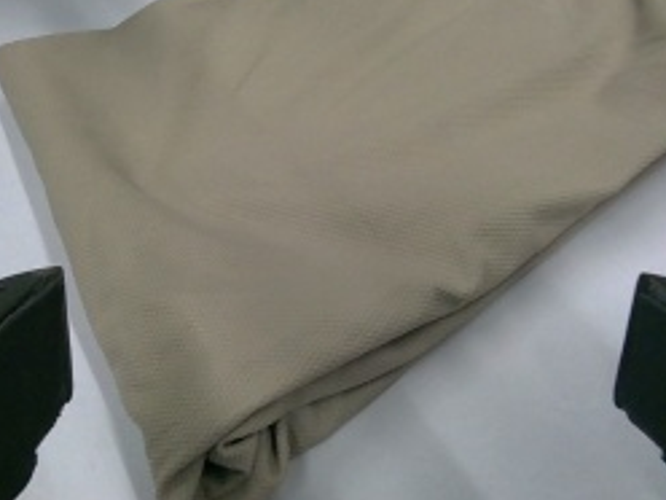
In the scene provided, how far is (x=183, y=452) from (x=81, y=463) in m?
0.04

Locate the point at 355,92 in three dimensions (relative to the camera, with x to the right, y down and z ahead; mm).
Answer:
(7, -52, 195)

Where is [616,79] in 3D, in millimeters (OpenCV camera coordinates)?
(85, -52, 184)

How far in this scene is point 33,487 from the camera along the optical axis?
0.439 ft

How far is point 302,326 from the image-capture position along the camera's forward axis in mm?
128

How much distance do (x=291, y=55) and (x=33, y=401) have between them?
0.534 feet

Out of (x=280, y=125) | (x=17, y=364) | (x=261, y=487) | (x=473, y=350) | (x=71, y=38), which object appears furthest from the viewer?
(x=71, y=38)

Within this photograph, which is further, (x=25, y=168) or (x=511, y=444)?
(x=25, y=168)

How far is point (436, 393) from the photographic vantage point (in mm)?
146

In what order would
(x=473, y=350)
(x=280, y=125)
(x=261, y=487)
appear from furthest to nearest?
1. (x=280, y=125)
2. (x=473, y=350)
3. (x=261, y=487)

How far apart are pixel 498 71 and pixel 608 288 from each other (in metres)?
0.08

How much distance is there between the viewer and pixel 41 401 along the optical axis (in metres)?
0.08

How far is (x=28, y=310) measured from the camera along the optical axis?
2.93 inches

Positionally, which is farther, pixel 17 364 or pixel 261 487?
pixel 261 487

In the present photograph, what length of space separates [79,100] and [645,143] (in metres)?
0.17

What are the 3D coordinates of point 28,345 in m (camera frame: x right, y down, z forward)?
(-0.041, 0.013, 0.075)

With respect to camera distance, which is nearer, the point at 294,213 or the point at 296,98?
the point at 294,213

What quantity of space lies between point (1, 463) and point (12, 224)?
133mm

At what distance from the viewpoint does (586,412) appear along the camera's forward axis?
0.14 metres

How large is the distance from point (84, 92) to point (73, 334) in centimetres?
8.7

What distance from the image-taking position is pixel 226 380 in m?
0.12

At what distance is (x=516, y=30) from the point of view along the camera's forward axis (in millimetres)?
207

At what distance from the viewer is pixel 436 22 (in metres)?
0.22
